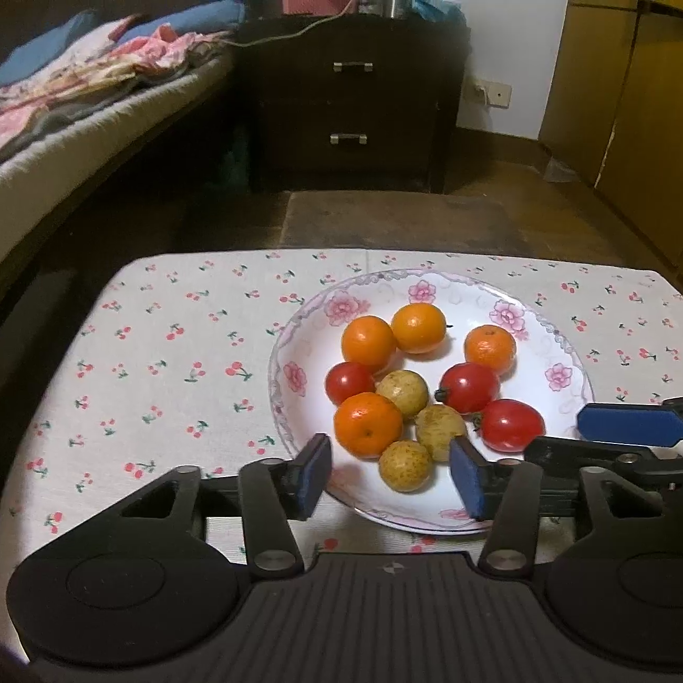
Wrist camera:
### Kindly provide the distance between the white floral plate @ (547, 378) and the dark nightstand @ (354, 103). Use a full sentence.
The white floral plate @ (547, 378) and the dark nightstand @ (354, 103) sit about 880 mm from each other.

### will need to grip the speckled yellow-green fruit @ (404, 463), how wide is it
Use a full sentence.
For the speckled yellow-green fruit @ (404, 463), the width is 24 mm.

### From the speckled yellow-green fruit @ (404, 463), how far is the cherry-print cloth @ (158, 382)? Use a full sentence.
As the crow flies, the speckled yellow-green fruit @ (404, 463) to the cherry-print cloth @ (158, 382) is 167 mm.

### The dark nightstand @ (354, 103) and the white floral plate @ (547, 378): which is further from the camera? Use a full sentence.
Depth comparison of the dark nightstand @ (354, 103) and the white floral plate @ (547, 378): the farther is the dark nightstand.

